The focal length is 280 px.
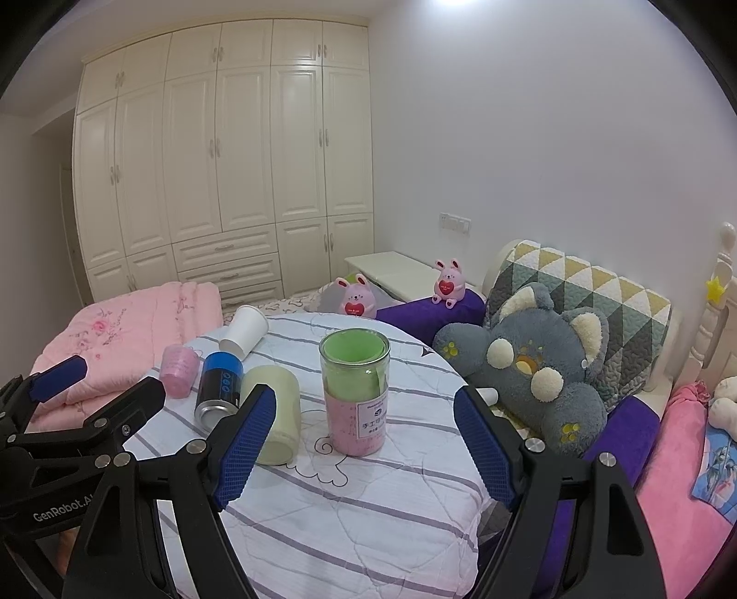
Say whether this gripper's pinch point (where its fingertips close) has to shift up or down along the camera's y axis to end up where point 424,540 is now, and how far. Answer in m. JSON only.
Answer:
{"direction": "down", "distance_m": 0.169}

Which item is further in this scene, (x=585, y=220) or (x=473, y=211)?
(x=473, y=211)

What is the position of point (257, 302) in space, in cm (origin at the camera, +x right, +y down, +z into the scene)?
(-81.2, -10.4, 208.8)

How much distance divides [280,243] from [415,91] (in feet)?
4.703

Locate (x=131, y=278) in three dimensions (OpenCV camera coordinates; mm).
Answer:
(-1701, -275, 1568)

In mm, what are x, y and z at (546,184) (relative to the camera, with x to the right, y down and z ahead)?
(718, -516, 856)

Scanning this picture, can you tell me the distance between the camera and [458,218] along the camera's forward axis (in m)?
1.385

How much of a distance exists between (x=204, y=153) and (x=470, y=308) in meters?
1.907

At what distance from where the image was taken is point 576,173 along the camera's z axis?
71.6cm

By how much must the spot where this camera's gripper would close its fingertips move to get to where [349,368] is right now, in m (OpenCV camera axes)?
(-0.013, 0.010, 0.117)

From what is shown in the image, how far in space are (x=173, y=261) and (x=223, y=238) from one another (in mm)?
417

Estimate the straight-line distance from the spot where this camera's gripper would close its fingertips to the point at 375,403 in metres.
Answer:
0.145

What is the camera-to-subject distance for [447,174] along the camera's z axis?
4.450 ft

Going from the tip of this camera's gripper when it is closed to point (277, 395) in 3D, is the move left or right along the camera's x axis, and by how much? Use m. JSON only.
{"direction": "left", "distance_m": 0.097}

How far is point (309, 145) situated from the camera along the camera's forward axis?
1.790 m

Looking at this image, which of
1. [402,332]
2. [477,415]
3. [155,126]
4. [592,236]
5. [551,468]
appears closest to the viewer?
[551,468]

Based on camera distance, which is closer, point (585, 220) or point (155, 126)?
point (585, 220)

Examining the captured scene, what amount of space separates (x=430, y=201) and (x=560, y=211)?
0.840 m

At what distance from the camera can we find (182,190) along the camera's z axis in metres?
1.531

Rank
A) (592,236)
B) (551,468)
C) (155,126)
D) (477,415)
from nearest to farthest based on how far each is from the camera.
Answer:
1. (551,468)
2. (477,415)
3. (592,236)
4. (155,126)

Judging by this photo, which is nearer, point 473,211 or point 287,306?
point 473,211

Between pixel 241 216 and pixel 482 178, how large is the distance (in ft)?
5.163

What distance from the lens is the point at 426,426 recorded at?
326 millimetres

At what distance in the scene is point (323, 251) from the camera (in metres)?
2.180

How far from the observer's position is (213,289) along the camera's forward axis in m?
1.488

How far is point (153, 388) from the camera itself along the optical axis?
10.9cm

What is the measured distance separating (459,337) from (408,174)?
49.99 inches
